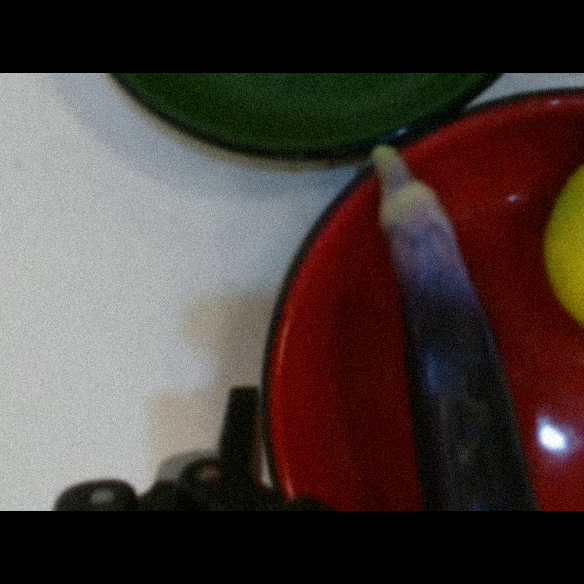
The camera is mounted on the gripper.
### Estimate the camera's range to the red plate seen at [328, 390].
Approx. 0.342 m

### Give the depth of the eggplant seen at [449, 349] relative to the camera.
Approx. 0.306 m

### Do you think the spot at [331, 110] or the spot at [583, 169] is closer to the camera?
The spot at [583, 169]

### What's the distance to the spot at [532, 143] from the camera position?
Approx. 0.332 m

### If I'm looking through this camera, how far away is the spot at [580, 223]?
Approx. 0.297 m

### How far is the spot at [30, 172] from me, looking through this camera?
Approx. 0.383 m

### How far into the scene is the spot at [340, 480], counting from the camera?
Approx. 0.340 m

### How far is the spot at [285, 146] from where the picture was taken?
Approx. 0.338 m

